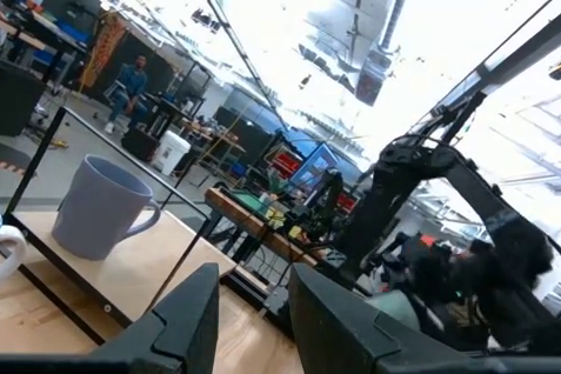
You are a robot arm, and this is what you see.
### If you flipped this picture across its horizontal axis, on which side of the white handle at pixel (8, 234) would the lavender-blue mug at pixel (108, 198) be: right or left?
right

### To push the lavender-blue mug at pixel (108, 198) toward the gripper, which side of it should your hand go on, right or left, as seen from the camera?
left

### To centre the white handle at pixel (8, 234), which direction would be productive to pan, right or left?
left

